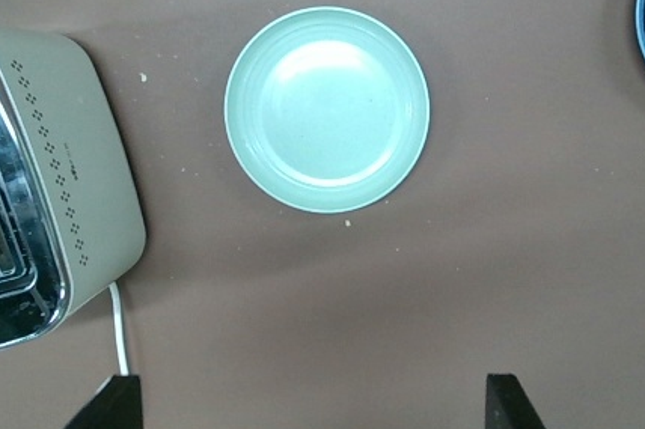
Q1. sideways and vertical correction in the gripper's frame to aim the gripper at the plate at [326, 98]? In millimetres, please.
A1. Move 17 mm to the left and 92 mm up.

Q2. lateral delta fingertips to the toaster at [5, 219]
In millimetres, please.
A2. Best guess: 244 mm to the left.

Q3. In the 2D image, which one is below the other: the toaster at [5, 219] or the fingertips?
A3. The fingertips appear below the toaster at [5, 219] in the 2D image.

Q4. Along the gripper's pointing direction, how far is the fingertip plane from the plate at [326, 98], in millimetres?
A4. It's 426 mm.

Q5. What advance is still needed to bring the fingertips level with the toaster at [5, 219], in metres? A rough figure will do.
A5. About 0.26 m, forward only.

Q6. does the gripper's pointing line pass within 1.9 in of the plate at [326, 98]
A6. No.

